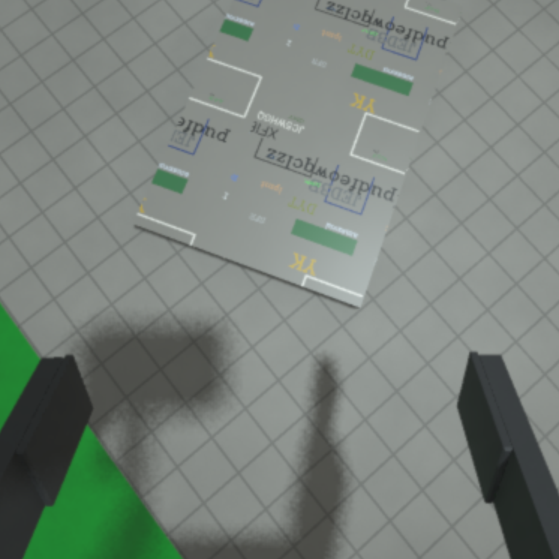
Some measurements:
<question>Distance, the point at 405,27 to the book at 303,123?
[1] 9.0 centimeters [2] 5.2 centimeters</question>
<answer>[1]</answer>
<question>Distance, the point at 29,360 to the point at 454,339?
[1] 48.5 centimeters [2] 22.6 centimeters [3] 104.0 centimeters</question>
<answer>[3]</answer>
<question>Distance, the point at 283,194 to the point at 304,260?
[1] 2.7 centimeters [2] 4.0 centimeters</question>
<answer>[2]</answer>
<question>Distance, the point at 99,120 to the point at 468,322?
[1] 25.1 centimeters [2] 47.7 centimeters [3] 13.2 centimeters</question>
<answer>[1]</answer>
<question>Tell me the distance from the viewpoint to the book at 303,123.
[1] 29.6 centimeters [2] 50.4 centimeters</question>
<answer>[1]</answer>
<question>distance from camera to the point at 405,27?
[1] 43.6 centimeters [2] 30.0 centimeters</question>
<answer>[2]</answer>
